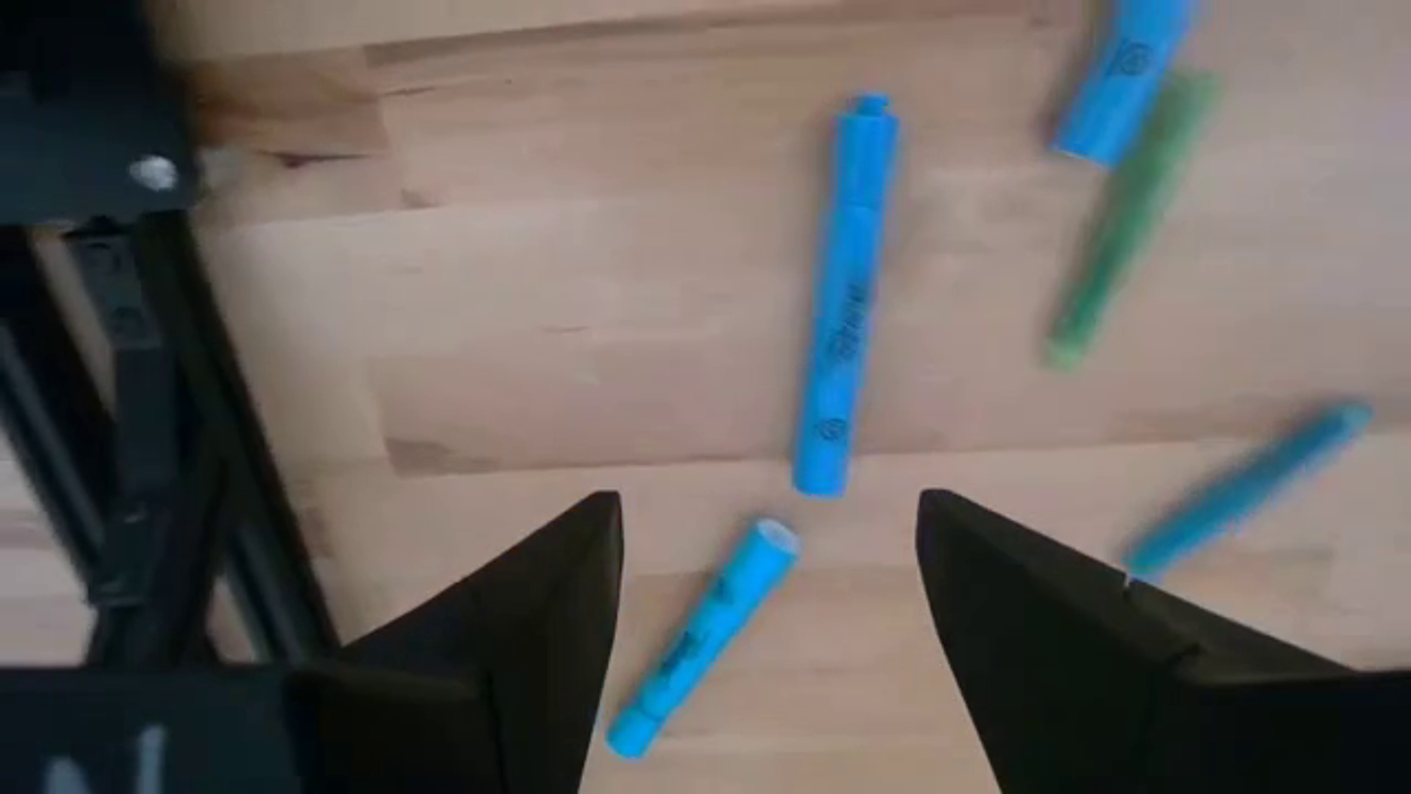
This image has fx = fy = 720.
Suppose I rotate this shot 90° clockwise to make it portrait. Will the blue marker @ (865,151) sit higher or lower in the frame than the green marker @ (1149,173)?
higher
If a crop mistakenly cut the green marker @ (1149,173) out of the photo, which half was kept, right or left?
left
